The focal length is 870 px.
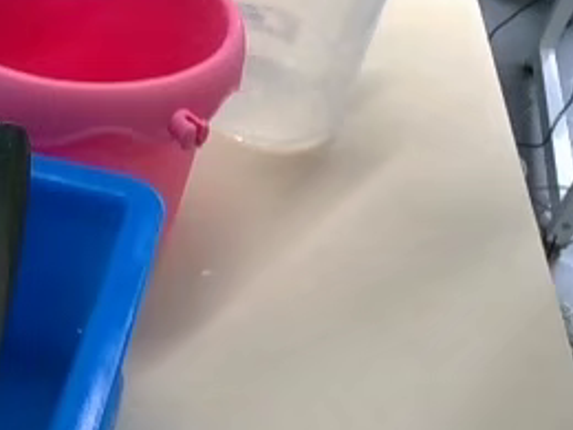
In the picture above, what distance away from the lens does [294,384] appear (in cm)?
29.5

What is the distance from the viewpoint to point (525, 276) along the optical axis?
372mm

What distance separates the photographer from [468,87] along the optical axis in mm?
483

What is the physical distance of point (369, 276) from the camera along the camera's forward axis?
1.141 ft

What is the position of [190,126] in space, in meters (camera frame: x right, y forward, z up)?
(-0.028, 0.250, 0.026)

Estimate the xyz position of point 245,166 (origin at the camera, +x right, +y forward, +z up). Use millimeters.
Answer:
(-19, 382, 22)

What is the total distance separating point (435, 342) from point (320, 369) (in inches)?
2.02

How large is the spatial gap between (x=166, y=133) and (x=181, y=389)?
85 millimetres

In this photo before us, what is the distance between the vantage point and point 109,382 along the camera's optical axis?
18.5 centimetres

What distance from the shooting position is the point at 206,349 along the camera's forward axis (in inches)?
11.67

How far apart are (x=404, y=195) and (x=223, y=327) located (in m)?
0.13

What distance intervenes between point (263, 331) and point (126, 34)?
0.398 feet

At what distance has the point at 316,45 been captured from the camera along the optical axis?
1.176ft

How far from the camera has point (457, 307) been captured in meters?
0.35

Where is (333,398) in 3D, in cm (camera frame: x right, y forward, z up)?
(1.6, 29.5, -6.2)

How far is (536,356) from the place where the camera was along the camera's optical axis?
1.104ft
